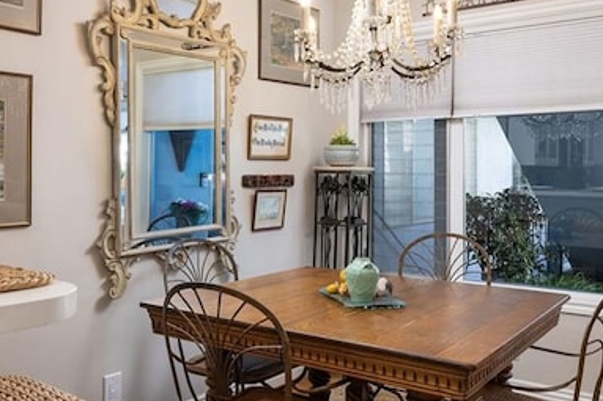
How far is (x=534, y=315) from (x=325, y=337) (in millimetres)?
851

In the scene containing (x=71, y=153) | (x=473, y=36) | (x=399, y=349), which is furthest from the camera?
(x=473, y=36)

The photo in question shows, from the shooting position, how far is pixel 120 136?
9.10ft

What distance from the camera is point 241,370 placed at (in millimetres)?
2633

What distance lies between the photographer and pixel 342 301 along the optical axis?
2.42m

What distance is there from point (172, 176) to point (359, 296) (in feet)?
3.84

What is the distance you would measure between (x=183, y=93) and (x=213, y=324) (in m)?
1.36

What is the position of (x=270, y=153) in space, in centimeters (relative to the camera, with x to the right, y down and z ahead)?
(-18, -28, 370)

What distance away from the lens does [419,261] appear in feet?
13.3

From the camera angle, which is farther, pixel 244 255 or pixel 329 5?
pixel 329 5

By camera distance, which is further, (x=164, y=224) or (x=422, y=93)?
(x=422, y=93)

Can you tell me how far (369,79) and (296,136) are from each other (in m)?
1.47

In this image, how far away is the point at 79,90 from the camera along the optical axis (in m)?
2.63

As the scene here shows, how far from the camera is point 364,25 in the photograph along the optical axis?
247 centimetres

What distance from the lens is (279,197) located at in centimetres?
377

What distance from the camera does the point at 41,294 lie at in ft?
2.76

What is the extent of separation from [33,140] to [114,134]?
378 millimetres

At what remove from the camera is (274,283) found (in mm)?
2826

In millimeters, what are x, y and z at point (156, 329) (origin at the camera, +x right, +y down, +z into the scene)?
(-534, 474, 2361)

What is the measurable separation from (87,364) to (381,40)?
1.81 metres

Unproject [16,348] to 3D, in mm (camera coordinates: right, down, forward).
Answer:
(-1086, 563, 2436)

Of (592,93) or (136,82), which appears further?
(592,93)

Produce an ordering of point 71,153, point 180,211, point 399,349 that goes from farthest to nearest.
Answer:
point 180,211 > point 71,153 > point 399,349
